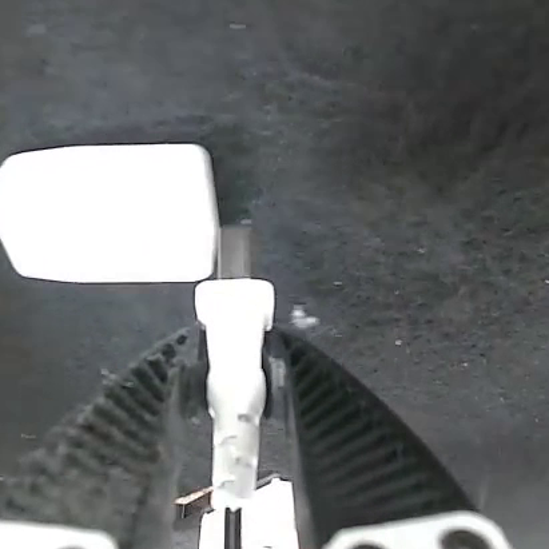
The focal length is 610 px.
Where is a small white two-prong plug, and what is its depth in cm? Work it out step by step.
Position in the image: (235, 368)
Edges: (235, 279), (235, 509)
Apparent size = 509 - 279 = 230 px
Actual size ≈ 4.6 cm
Distance = focal length * actual size / apparent size = 610 * 4.6 / 230 = 12.2 cm
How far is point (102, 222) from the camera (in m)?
0.14
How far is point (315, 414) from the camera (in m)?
0.10
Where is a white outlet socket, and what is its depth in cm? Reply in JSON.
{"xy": [103, 213], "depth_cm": 13.9}
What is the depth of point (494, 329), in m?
0.19
